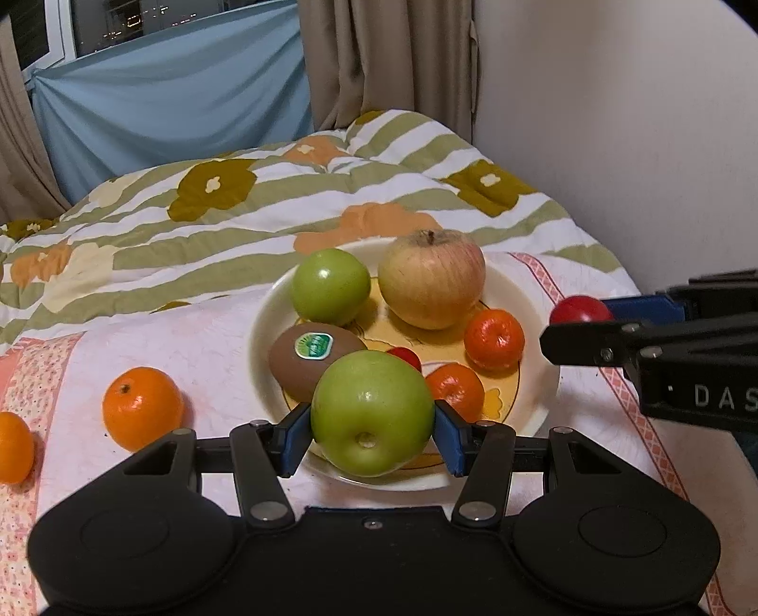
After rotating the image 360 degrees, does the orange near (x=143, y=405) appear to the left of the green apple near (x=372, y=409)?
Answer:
yes
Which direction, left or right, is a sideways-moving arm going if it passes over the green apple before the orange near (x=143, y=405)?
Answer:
left
